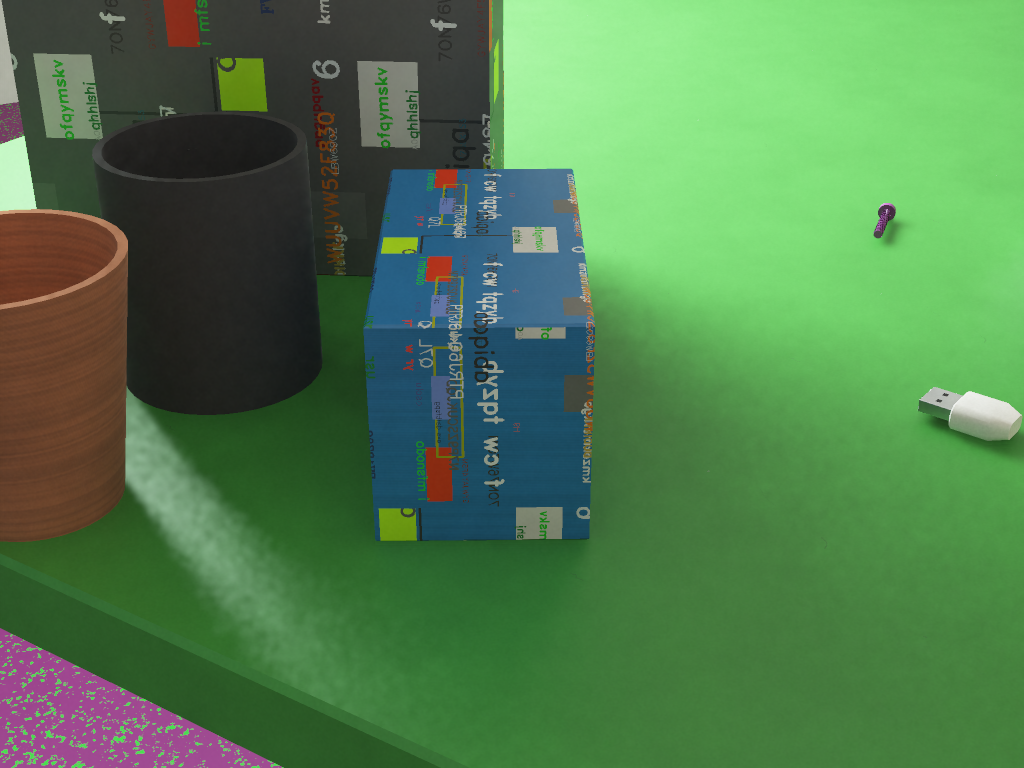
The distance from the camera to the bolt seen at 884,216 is 639 mm.
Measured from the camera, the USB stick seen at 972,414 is 480 mm away.
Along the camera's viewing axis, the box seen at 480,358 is 402 mm out.
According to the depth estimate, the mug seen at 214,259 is 472 mm from the camera.
